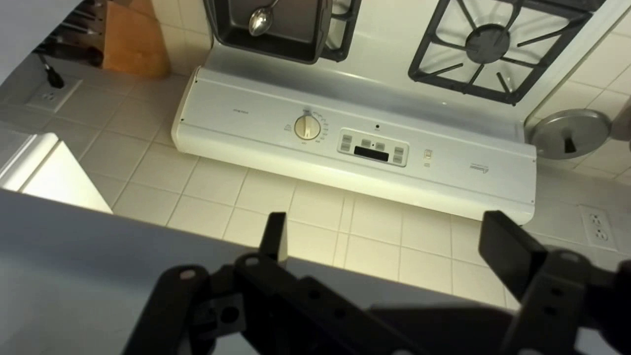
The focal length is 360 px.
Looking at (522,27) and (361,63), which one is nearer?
(522,27)

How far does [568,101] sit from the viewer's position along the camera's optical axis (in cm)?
79.4

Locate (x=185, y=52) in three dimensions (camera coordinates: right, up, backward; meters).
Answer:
(-0.320, 0.310, -0.874)

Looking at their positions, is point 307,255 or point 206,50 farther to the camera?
point 206,50

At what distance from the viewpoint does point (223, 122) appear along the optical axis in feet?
2.44

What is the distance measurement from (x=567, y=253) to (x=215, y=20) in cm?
75.2

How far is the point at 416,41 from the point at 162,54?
0.59 meters

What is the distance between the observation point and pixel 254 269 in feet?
0.36

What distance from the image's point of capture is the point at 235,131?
0.74 metres

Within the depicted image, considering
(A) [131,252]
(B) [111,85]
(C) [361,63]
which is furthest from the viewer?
(B) [111,85]

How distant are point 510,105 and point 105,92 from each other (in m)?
0.97

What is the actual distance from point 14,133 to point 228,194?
16.72 inches

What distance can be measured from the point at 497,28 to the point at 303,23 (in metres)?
0.38

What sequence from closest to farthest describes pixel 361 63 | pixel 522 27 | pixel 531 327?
1. pixel 531 327
2. pixel 522 27
3. pixel 361 63

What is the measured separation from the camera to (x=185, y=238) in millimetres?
204

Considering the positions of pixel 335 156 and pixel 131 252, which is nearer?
pixel 131 252

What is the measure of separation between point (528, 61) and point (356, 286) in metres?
0.75

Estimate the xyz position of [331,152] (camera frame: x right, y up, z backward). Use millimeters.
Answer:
(28, 57, -748)

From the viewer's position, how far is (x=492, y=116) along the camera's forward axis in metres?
0.88

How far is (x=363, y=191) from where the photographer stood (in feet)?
2.56

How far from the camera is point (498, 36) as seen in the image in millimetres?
712

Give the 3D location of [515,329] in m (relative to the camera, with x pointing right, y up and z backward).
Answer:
(0.042, -0.032, -0.076)

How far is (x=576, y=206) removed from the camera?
3.037 feet
